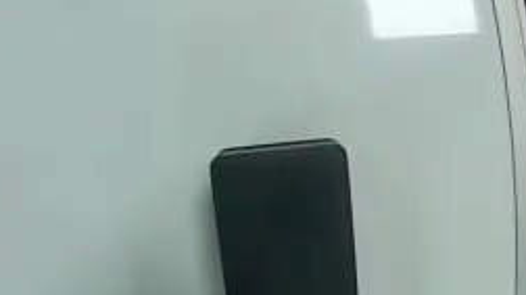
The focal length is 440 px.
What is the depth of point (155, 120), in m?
0.185
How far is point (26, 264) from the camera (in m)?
0.193
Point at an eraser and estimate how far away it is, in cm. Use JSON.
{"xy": [289, 283], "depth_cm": 15.0}
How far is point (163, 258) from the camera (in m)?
0.189
